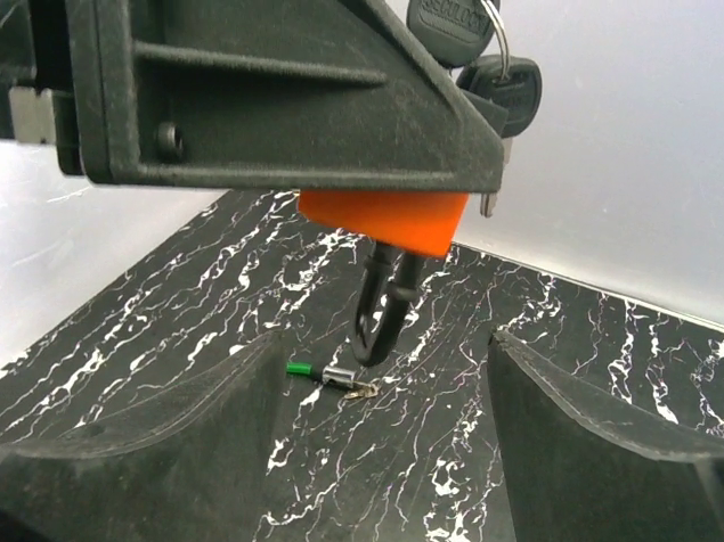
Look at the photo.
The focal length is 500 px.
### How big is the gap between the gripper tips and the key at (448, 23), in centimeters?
~8.8 centimeters.

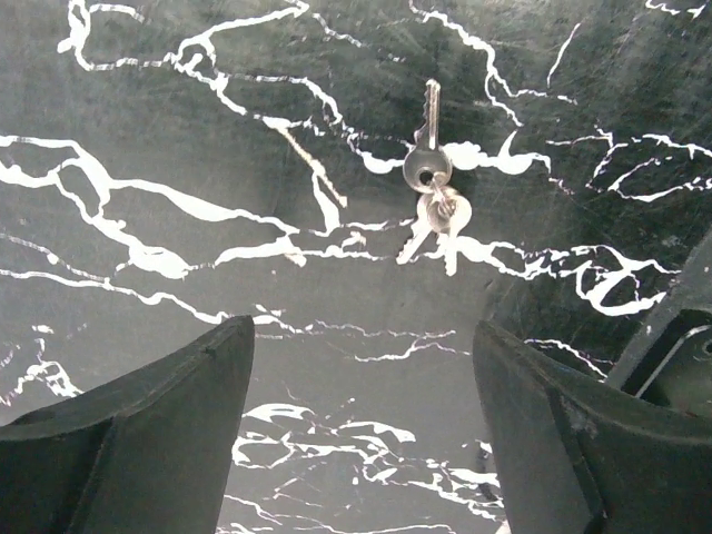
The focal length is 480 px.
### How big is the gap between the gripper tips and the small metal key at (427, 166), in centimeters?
~5.4 centimeters.

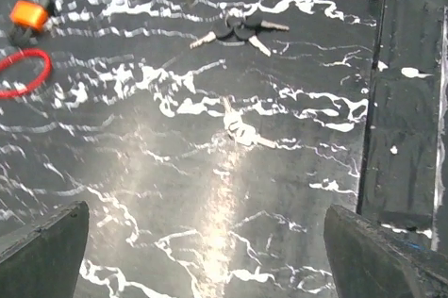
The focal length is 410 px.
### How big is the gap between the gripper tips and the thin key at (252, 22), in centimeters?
~36.7 centimeters.

